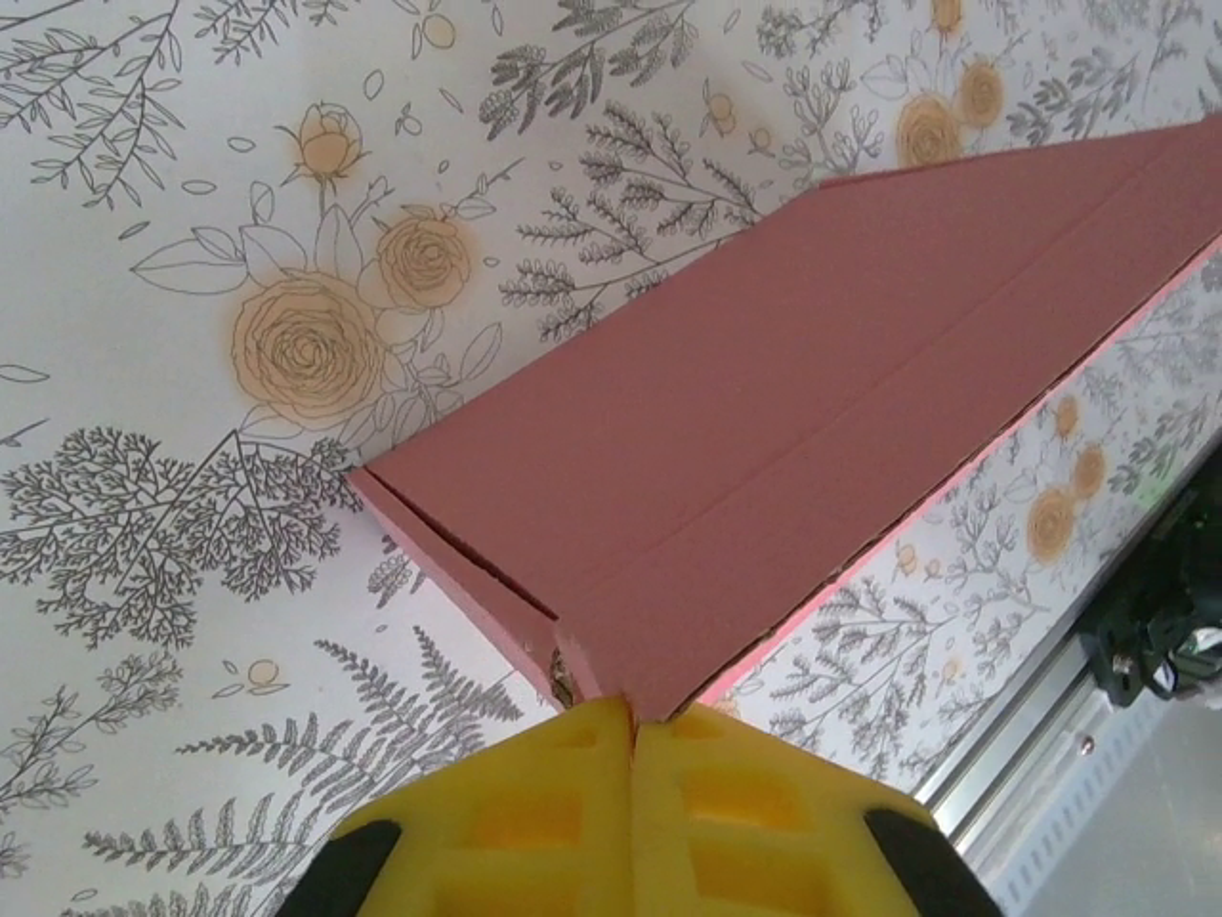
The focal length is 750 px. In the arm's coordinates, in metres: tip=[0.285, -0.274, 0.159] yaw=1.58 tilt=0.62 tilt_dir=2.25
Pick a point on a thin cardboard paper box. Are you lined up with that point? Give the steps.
Thin cardboard paper box: pixel (631, 511)
Where the gripper would land if lowered straight down: (389, 546)
Gap right in the image ~ 0.015 m
Gap up in the image ~ 0.024 m
Image right, in the arm's axes = (cos(yaw), sin(yaw)) = (cos(1.58), sin(1.58)) = (-0.009, 1.000)
Image up, in the arm's axes = (-sin(yaw), cos(yaw)) = (-1.000, -0.009)
Move = gap right * image right + gap up * image up = 0.015 * (-0.009, 1.000) + 0.024 * (-1.000, -0.009) = (-0.024, 0.015) m
Goal = tip + move = (0.285, -0.274) + (-0.024, 0.015) = (0.261, -0.259) m
Length of the move = sqrt((-0.024)**2 + 0.015**2) = 0.028 m
Lined up (within 0.02 m)? 0.028 >= 0.02, so no
